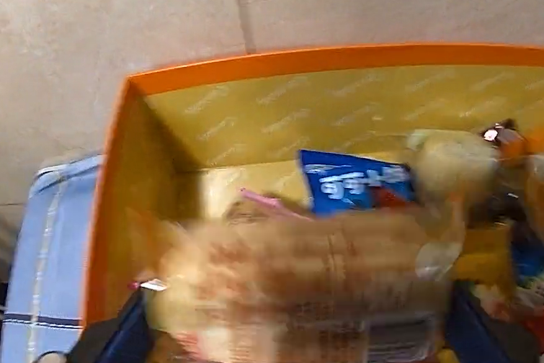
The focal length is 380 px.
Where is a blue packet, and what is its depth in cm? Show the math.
Pixel: (356, 182)
Edge pixels: (306, 183), (408, 169)
Apparent size = √((408 - 306)² + (183 - 169)²) = 103 px
Real size ≈ 7.4 cm
Depth = focal length · real size / apparent size = 380 · 7.4 / 103 = 27.3 cm
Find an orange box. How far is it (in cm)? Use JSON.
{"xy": [92, 272], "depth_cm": 15.6}
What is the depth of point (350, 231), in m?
0.095
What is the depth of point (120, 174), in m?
0.194
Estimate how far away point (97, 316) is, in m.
0.150
